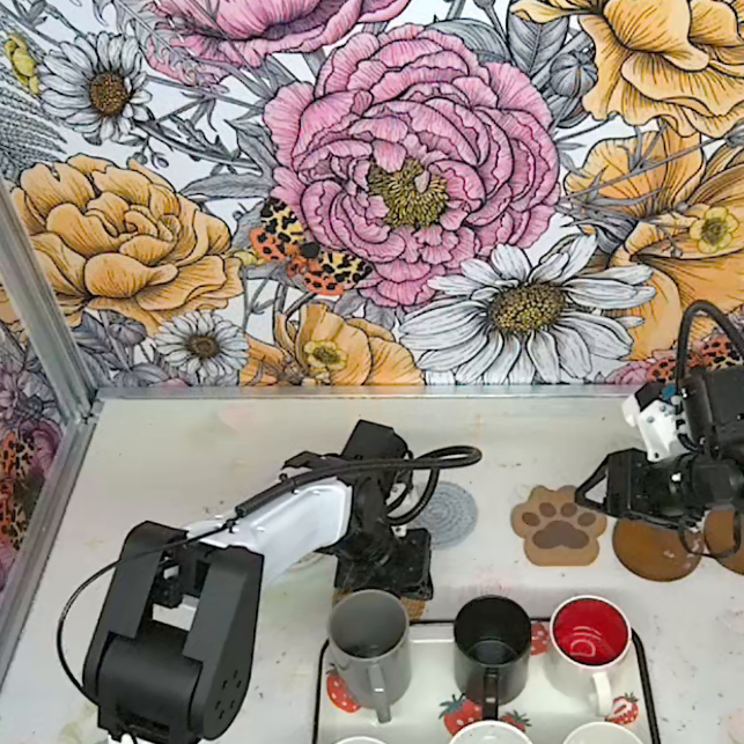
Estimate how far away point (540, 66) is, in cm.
94.5
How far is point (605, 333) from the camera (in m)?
1.219
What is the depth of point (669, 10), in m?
0.899
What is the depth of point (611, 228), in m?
1.098
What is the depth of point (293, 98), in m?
0.966
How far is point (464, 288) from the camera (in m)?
1.161
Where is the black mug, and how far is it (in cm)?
(491, 633), 93.6 cm
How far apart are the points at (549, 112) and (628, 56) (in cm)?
10.2
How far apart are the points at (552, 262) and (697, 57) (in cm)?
28.9
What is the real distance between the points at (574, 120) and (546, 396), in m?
0.427
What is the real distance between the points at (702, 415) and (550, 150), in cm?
40.1
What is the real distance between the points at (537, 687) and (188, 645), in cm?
47.8
